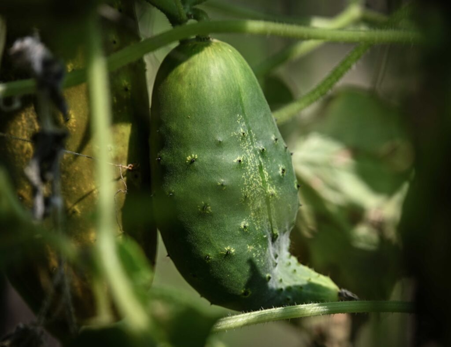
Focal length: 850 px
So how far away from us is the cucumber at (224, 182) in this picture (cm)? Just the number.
33.7
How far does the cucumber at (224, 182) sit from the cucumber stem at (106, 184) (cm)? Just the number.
7.0
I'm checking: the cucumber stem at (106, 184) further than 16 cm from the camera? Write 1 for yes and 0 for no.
1
